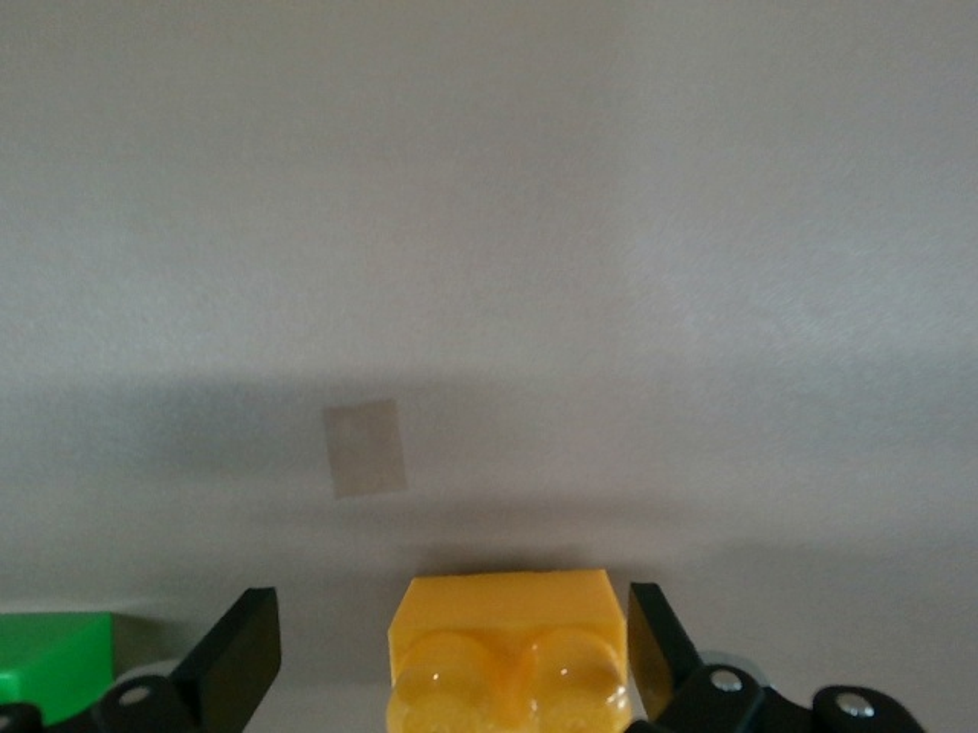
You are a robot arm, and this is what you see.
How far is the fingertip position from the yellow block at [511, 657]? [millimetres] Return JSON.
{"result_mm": 22}
